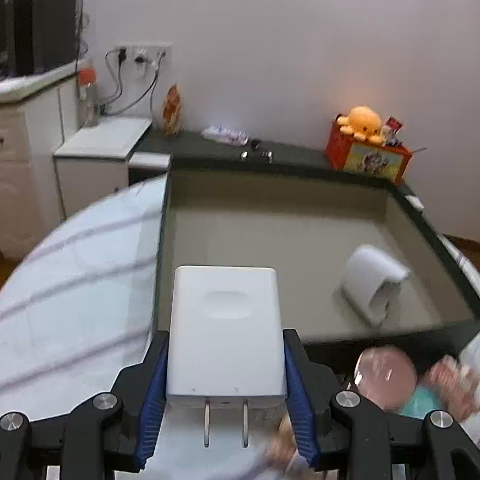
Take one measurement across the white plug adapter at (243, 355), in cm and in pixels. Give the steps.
True size ≈ 3.7 cm
Opposite edges: (168, 354), (284, 357)
Size in pixels = √((284 − 168)² + (357 − 354)²) = 116 px
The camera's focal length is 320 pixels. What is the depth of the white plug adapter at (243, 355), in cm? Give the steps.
Depth = focal length × true size ÷ size in pixels = 320 × 3.7 ÷ 116 = 10.2 cm
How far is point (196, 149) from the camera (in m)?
1.21
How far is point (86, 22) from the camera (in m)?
1.01
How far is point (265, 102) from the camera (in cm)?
126.4
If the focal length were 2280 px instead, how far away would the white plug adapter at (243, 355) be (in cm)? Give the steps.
Depth = focal length × true size ÷ size in pixels = 2280 × 3.7 ÷ 116 = 72.7 cm
